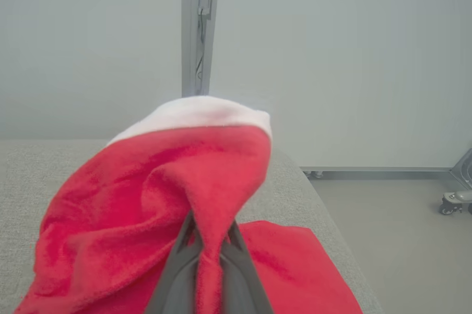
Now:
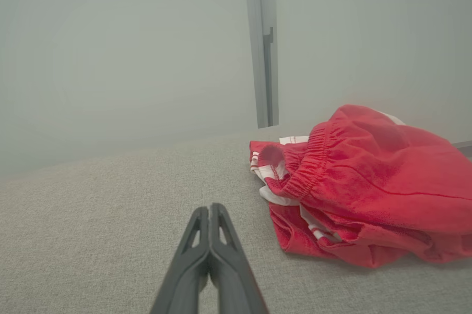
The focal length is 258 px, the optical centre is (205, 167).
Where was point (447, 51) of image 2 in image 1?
[386, 76]
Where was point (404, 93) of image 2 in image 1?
[333, 108]
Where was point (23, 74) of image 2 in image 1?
out of view
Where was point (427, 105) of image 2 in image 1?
[351, 124]
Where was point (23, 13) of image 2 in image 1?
out of view
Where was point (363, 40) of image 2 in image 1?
[309, 42]
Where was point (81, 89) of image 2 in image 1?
out of view
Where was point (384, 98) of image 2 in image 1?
[313, 109]
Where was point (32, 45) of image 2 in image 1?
out of view
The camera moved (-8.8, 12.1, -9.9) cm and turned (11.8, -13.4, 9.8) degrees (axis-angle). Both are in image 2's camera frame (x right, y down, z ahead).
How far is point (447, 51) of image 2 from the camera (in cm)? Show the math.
In image 1: (386, 76)
Lens distortion: too large to triangulate
Depth by eye ≈ 68.4 cm
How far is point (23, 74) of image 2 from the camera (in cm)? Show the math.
In image 1: out of view, so can't triangulate
Depth by eye ≈ 67.3 cm
